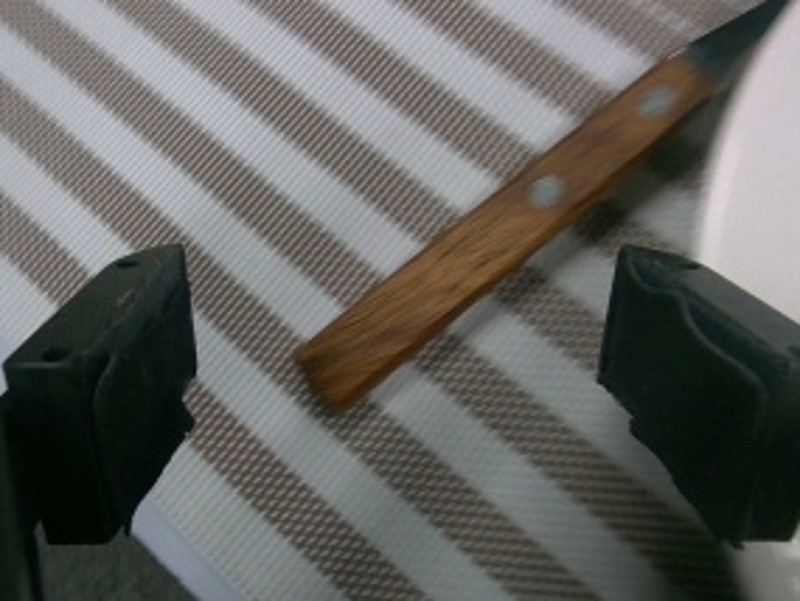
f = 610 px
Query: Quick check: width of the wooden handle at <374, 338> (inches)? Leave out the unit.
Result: 0.6
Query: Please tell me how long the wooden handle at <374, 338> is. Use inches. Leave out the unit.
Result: 4.4
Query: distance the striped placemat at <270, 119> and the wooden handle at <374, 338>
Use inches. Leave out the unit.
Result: 2.6
